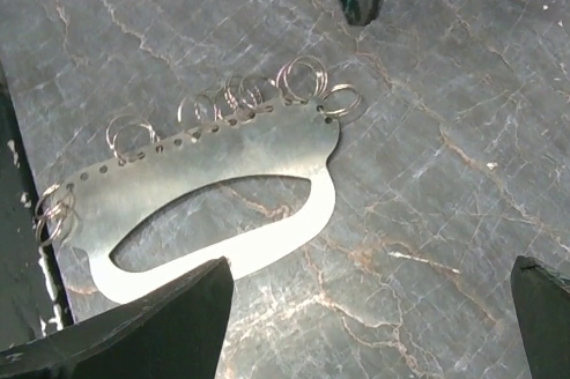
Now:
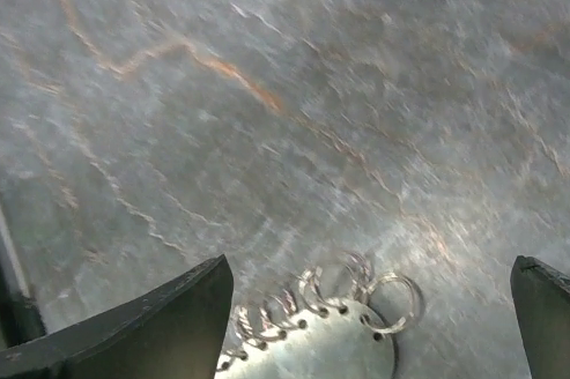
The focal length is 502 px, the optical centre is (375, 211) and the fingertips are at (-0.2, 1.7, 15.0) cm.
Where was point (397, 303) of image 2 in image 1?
[343, 102]
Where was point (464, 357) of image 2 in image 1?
[390, 141]
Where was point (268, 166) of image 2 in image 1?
[256, 12]
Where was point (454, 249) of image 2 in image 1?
[392, 75]
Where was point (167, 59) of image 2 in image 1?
out of view
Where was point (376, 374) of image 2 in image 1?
[322, 145]
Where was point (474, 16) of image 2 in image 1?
out of view
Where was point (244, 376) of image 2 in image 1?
[212, 141]
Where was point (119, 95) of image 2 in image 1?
out of view
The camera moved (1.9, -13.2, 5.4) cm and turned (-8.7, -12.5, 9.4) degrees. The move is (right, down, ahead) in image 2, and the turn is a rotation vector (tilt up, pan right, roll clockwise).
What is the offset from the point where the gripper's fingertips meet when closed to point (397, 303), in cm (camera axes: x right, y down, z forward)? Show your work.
In image 1: (343, 102)
Lens distortion: small
Corrected for the turn = (343, 102) rotated by (8.7, 12.5, -9.4) degrees = (429, 16)
Disparity in y = 16 - 303 = -287 px
Pixels from centre = 16 - 211 = -195 px
Depth = (focal length * move down - pixels from centre * move ahead) / disparity = (502 * (-13.2) - (-195) * 5.4) / (-287) = (-6626.4 - (-1053)) / (-287) = -5573.4 / (-287) = 19.4 cm
Right of the camera = (x - centre x) * depth / focal length = (397 - 375) * 19.4 / 502 = 0.9 cm
Down from the camera = (y - centre y) * depth / focal length = (303 - 211) * 19.4 / 502 = 3.6 cm
From the fingertips = (right, down, depth) - fingertips = (0.9, 3.6, 19.4) - (-0.2, 1.7, 15.0) = (1.1, 1.9, 4.4) cm
Between the fingers? no
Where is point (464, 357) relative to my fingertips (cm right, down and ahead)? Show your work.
In image 1: (390, 141)
Lens distortion: small
Corrected for the turn = (390, 141) rotated by (8.7, 12.5, -9.4) degrees = (485, 47)
Disparity in y = 47 - 357 = -310 px
Pixels from centre = 47 - 211 = -164 px
Depth = (focal length * move down - pixels from centre * move ahead) / disparity = (502 * (-13.2) - (-164) * 5.4) / (-310) = (-6626.4 - (-885.6)) / (-310) = -5740.8 / (-310) = 18.5 cm
Right of the camera = (x - centre x) * depth / focal length = (464 - 375) * 18.5 / 502 = 3.3 cm
Down from the camera = (y - centre y) * depth / focal length = (357 - 211) * 18.5 / 502 = 5.4 cm
From the fingertips = (right, down, depth) - fingertips = (3.3, 5.4, 18.5) - (-0.2, 1.7, 15.0) = (3.5, 3.7, 3.5) cm
Between the fingers? no
